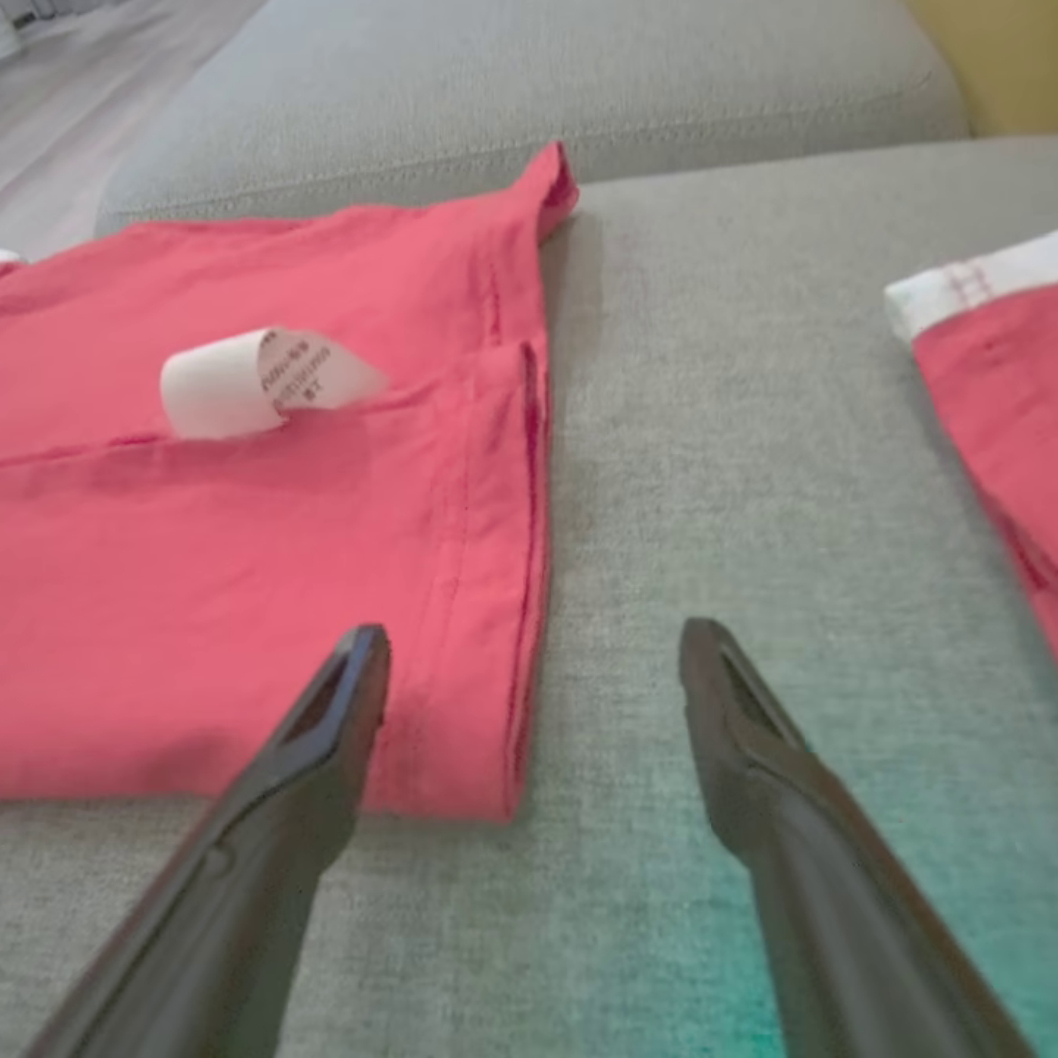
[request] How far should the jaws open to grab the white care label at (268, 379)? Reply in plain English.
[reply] About 2.0 centimeters across.
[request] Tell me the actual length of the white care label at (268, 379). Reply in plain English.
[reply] Approximately 4.3 centimeters.
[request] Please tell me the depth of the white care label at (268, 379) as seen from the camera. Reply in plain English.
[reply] 15.2 centimeters or so.
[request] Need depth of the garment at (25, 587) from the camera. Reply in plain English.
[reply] Somewhere near 15.1 centimeters.
